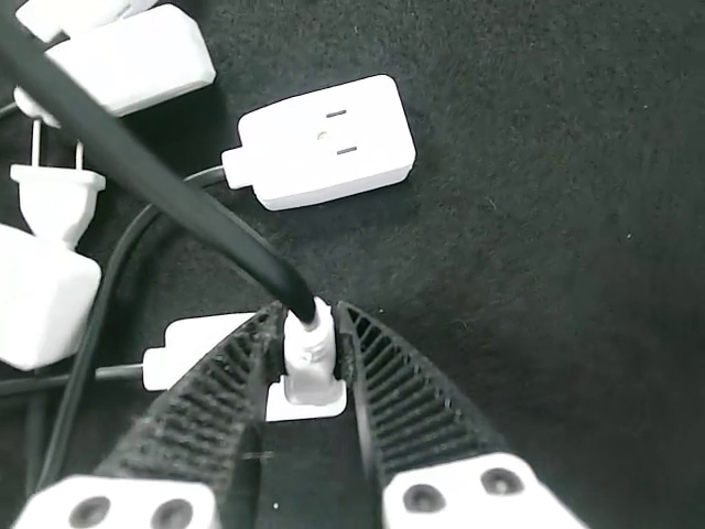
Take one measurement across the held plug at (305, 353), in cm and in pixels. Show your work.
True size ≈ 1.2 cm
Opposite edges: (284, 357), (335, 348)
Apparent size = √((335 - 284)² + (357 - 348)²) = 52 px
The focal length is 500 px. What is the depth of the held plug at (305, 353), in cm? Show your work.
Distance from the camera = focal length × true size / apparent size = 500 × 1.2 / 52 = 11.5 cm
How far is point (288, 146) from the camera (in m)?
0.146
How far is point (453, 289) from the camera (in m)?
0.157
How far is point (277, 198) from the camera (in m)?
0.148
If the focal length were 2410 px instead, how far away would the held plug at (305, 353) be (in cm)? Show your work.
Distance from the camera = focal length × true size / apparent size = 2410 × 1.2 / 52 = 55.6 cm
